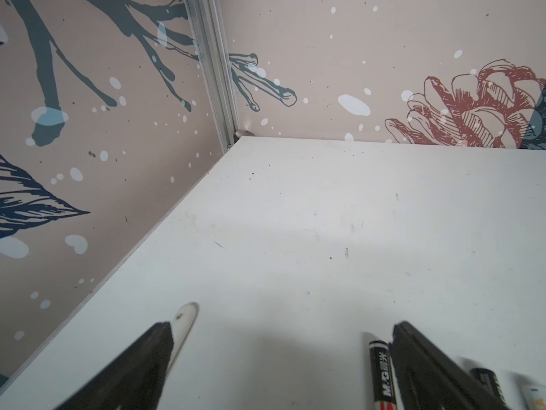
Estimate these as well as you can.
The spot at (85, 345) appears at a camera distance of 205 mm.
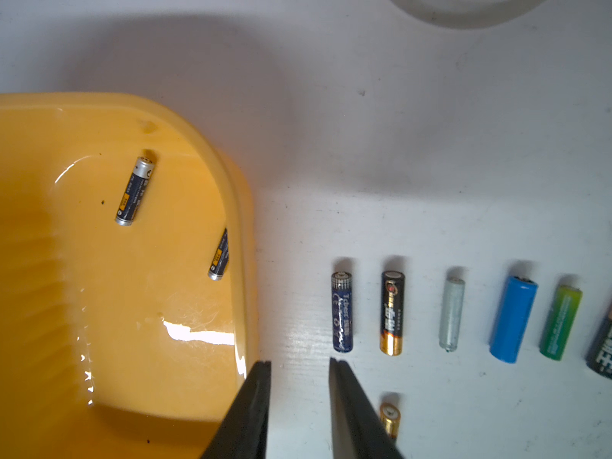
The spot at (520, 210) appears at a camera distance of 158 mm.
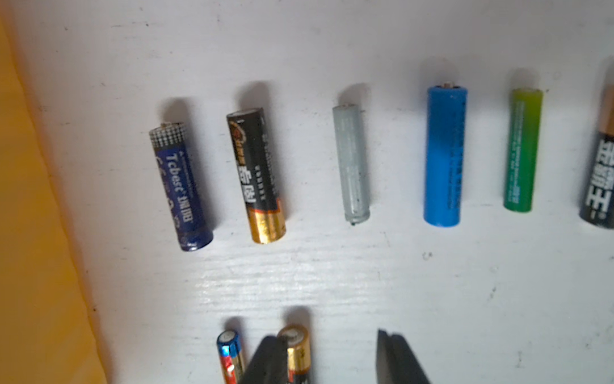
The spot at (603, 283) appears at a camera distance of 156 mm.
